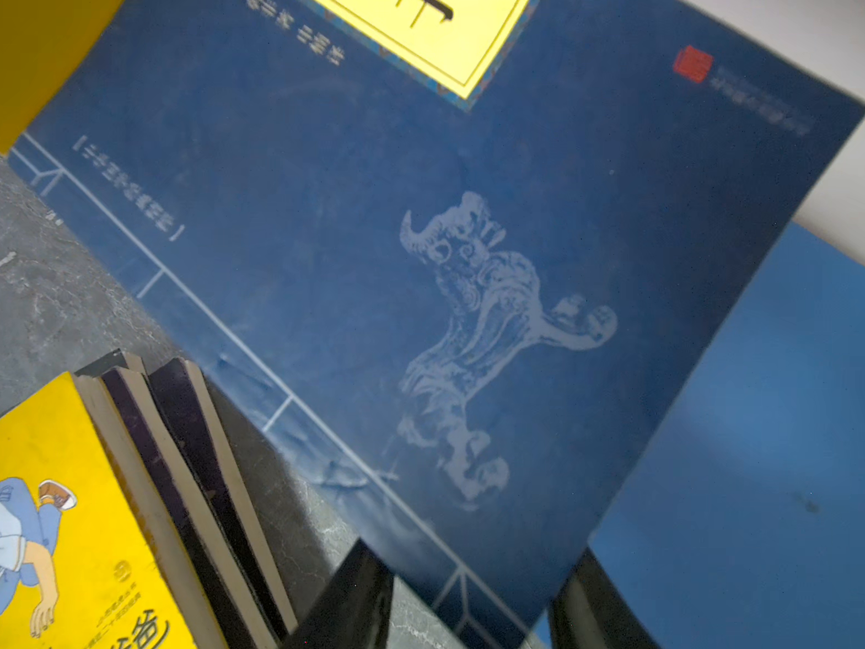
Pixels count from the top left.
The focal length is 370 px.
[request] On a round trip from its current spot to the yellow book seen at (51, 570) and back, does the gripper's outbound leg head left in the camera view?
[reply] Yes.
[request] In the camera image, if the gripper moves a little to the left, is it moving toward or away from the yellow book seen at (51, 570)?
[reply] Toward.
[request] Suppose the gripper picks items starting from the bottom of the frame and working up. Which of the yellow book seen at (51, 570) or the navy book seen at (445, 253) does it pick second?
[reply] The navy book.
